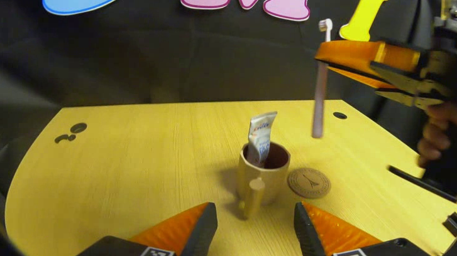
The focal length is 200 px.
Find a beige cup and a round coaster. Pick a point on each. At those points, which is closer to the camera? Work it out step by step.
Beige cup: pixel (272, 173), depth ≈ 27.5 cm
Round coaster: pixel (308, 182), depth ≈ 37.4 cm
Compare the depths: 27.5 < 37.4
Answer: beige cup
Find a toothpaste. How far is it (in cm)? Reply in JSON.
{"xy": [263, 120], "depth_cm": 28.6}
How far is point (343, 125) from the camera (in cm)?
62.2
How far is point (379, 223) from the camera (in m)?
0.282
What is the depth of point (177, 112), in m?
0.544
